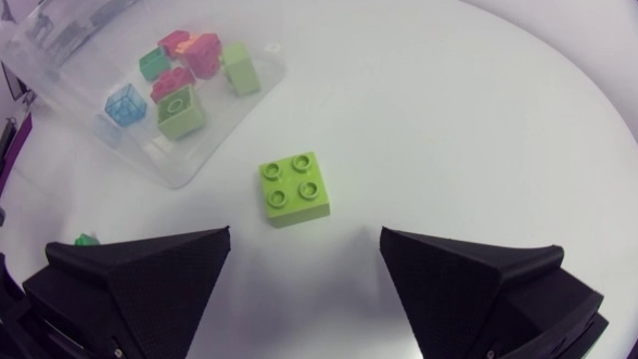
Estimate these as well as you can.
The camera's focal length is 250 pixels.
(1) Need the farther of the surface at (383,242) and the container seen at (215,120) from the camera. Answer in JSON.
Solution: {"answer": "container seen at (215,120)"}
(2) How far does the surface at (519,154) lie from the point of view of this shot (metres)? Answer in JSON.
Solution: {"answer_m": 0.143}
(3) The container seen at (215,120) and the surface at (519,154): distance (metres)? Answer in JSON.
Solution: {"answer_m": 0.238}
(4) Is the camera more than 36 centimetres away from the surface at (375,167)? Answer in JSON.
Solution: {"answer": false}
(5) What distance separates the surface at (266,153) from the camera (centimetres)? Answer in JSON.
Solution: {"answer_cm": 15.9}
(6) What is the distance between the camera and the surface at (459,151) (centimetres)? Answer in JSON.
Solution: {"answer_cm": 14.8}
